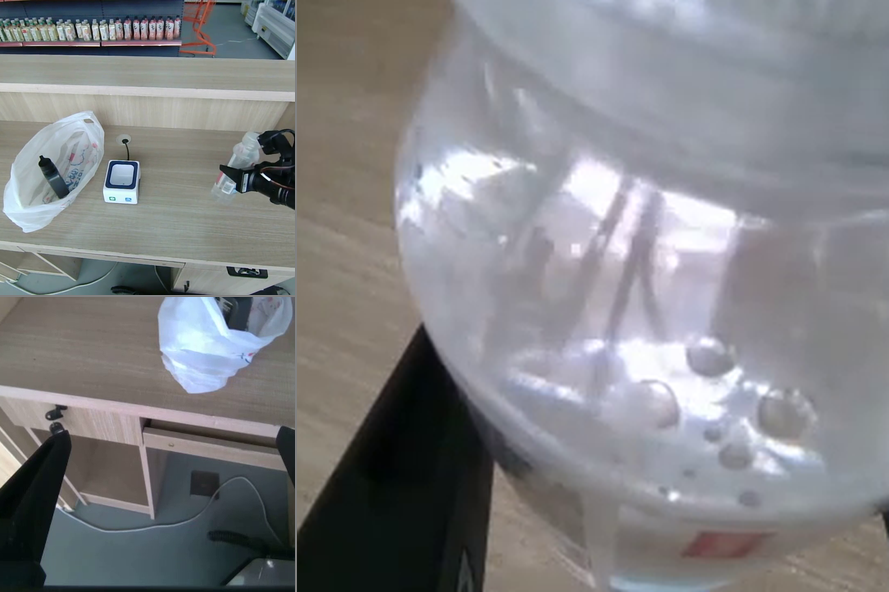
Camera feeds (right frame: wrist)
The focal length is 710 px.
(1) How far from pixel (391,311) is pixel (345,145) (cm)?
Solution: 8.5cm
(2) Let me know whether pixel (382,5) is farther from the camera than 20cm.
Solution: Yes
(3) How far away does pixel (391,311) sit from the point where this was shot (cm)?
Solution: 28.1cm
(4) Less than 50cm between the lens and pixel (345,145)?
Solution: Yes
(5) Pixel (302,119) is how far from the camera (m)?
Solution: 0.323m
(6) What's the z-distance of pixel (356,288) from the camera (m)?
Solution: 0.287m
